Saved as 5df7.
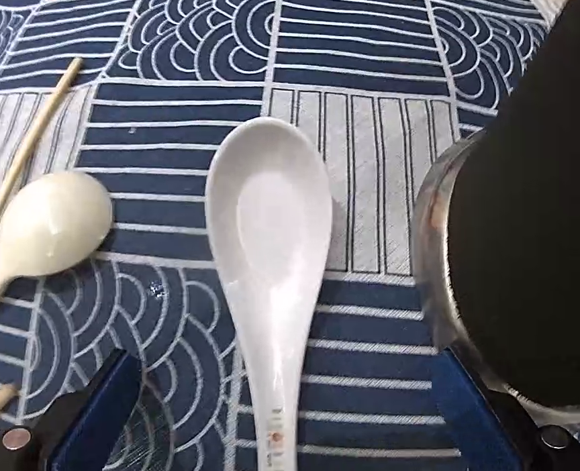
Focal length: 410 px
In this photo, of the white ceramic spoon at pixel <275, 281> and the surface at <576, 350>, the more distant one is the white ceramic spoon at pixel <275, 281>.
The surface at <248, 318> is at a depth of 11 centimeters.
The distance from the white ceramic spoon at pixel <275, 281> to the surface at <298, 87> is 8 centimeters.
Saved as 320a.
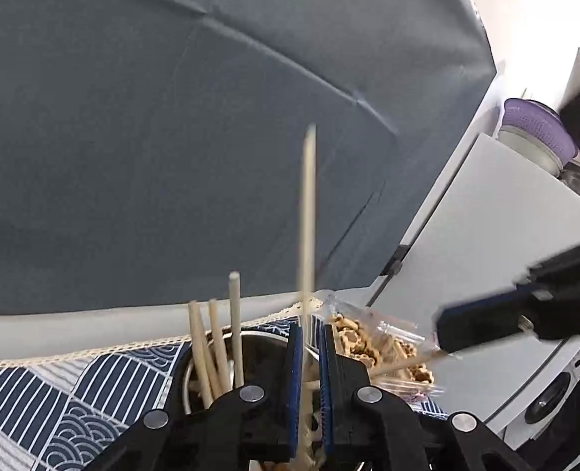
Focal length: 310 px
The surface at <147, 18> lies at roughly 17 centimeters from the camera.
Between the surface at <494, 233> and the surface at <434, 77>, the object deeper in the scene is the surface at <494, 233>.
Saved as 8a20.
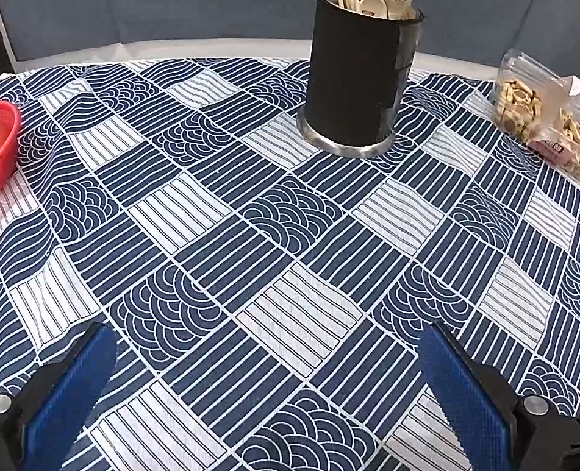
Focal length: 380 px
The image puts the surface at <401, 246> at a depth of 34 centimeters.
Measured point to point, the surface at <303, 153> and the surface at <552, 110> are 43 centimeters apart.
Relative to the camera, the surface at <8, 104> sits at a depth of 34 centimeters.
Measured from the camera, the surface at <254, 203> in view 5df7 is 11 centimeters away.
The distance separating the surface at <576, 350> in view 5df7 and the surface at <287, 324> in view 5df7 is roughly 7 centimeters.
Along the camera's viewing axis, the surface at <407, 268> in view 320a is 76 centimeters out.
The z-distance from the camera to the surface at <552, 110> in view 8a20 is 47 centimeters.
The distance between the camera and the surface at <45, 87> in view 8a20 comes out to 45 centimeters.
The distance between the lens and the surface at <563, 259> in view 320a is 11 centimeters.
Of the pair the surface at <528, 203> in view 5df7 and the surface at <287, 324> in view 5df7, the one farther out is the surface at <287, 324> in view 5df7.
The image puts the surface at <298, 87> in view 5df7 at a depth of 16 centimeters.
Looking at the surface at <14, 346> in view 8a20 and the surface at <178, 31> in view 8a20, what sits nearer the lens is the surface at <14, 346> in view 8a20.
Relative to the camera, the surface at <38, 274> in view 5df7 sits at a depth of 12 centimeters.
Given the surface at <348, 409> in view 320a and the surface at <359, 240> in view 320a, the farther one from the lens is the surface at <359, 240> in view 320a.
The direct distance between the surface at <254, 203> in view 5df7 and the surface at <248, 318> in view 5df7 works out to 3 centimeters.
